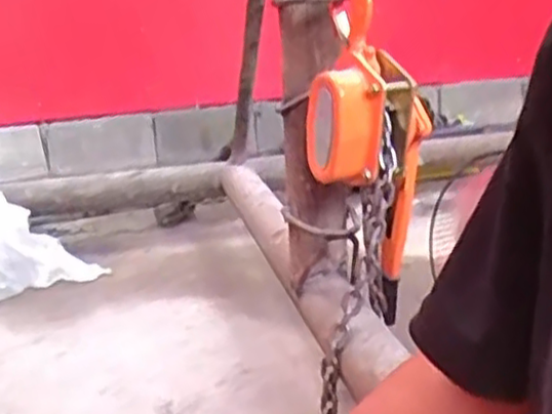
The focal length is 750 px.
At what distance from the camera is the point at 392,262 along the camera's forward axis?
133.7 cm

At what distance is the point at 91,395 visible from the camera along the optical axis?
1559 mm

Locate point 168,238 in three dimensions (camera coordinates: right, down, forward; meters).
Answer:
(-0.374, 0.109, 2.590)

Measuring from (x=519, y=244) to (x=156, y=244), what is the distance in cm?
222.6

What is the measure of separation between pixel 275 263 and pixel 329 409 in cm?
55.4

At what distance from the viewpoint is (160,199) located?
8.655 ft

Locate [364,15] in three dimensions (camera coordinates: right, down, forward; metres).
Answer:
(0.140, -0.302, 1.180)

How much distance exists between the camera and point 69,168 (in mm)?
2535

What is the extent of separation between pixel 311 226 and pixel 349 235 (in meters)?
0.08

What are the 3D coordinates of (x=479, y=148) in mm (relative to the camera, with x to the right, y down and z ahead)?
(702, -203, 2590)

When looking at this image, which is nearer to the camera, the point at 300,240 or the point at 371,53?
the point at 371,53

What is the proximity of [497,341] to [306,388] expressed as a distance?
3.943 ft

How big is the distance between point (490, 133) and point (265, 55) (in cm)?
85.4

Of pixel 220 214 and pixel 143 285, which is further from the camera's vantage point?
pixel 220 214

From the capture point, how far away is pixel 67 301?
202.8 cm

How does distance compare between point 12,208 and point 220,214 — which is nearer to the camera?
point 12,208

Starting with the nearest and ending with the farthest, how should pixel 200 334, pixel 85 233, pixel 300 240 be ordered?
pixel 300 240 → pixel 200 334 → pixel 85 233

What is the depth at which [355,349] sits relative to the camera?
1.18m

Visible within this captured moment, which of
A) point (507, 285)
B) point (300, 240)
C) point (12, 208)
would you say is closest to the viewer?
point (507, 285)

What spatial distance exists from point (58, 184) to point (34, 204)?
0.14m

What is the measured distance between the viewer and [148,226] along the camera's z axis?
268.8 cm

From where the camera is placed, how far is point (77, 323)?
1867mm

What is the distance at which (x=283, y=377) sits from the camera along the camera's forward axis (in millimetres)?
1591
